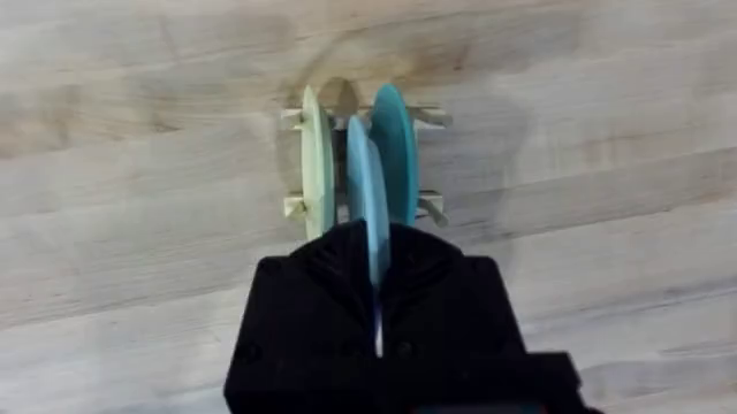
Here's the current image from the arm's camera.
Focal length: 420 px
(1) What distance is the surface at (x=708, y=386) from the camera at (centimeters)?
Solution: The surface at (x=708, y=386) sits about 40.7 cm away.
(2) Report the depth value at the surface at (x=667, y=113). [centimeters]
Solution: That's 34.8 cm.
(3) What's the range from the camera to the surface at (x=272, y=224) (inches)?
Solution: I'd estimate 13.7 in.
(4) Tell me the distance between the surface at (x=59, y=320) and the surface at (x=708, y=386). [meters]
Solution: Estimated: 0.597 m.
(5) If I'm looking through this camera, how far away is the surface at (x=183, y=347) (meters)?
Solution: Depth: 0.366 m.
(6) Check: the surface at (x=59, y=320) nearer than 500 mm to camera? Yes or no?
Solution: yes
